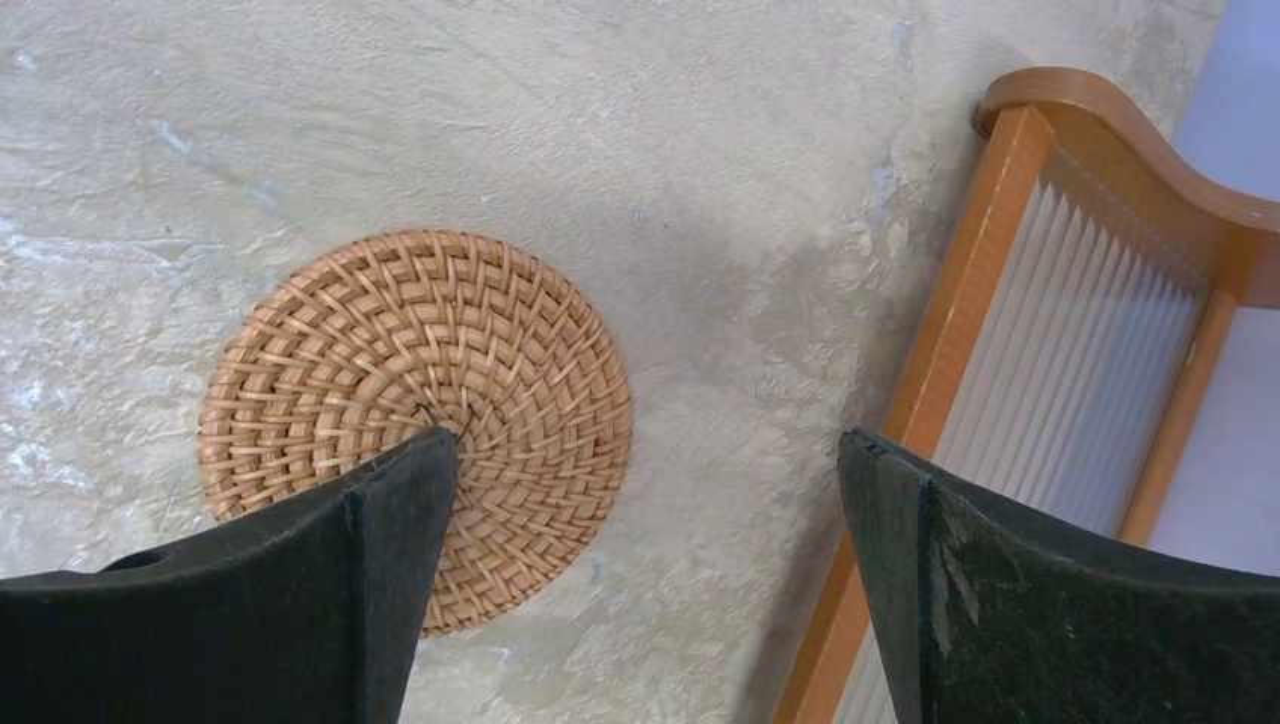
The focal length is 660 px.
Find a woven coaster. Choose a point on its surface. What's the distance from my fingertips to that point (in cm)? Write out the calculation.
Where the fingertips would meet: at (645, 439), depth ≈ 15.0 cm
Woven coaster: at (429, 331), depth ≈ 14.9 cm
Forward = object depth − fingertip depth = 14.9 − 15.0 = -0.1 cm
Right of the fingertips ≈ -4.9 cm
Down from the fingertips ≈ -2.5 cm
Total distance = √(forward² + right² + down²) = √((-0.1)² + (-4.9)² + (-2.5)²) = 5.5 cm
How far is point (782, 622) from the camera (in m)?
0.229
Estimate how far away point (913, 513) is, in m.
0.107
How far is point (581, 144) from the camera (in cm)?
16.3
